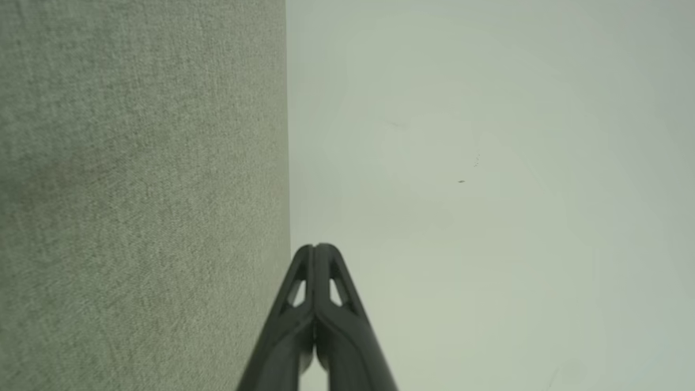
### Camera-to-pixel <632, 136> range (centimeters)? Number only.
42.0

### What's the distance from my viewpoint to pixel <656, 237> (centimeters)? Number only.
44.6

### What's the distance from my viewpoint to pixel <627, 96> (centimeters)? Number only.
41.2

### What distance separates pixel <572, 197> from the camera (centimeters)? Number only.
43.2

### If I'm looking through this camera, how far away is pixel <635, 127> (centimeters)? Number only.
41.9

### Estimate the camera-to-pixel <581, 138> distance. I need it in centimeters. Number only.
42.1

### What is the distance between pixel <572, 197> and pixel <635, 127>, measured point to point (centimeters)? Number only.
9.2

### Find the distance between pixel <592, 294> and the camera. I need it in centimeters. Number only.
43.1

